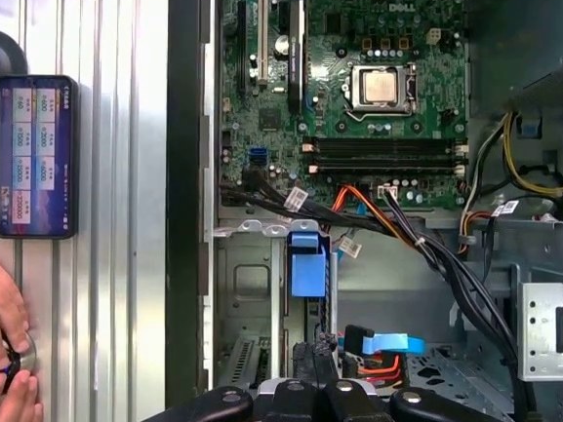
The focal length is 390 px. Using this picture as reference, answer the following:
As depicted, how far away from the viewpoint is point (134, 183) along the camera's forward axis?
1.325 ft

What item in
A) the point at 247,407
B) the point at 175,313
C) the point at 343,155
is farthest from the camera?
the point at 343,155

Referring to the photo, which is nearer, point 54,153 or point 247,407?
point 247,407

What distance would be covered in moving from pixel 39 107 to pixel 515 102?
456 millimetres

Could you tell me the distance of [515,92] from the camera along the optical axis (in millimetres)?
310

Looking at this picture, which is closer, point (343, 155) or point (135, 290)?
point (343, 155)

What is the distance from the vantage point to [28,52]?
0.404 m

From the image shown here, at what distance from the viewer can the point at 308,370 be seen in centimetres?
14.2

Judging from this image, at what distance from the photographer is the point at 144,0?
40.4cm

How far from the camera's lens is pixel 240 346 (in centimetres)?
36.1

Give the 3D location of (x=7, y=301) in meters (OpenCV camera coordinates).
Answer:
(-0.263, 0.087, 0.372)

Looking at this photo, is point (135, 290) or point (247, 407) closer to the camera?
point (247, 407)

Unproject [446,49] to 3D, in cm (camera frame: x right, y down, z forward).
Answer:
(16.6, -16.3, 38.0)

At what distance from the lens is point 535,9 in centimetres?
28.3

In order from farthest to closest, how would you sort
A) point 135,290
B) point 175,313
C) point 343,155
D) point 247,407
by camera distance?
point 135,290 → point 343,155 → point 175,313 → point 247,407

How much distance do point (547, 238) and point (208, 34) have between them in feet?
0.855

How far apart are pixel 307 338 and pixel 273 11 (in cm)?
31.3

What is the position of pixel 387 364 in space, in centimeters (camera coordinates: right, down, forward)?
(6.4, 9.3, 23.2)

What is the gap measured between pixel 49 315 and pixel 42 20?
309 mm

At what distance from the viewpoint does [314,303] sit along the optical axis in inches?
9.65

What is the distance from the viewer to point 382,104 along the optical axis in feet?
1.235

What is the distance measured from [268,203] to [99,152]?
205 mm

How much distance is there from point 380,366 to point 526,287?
10.3cm
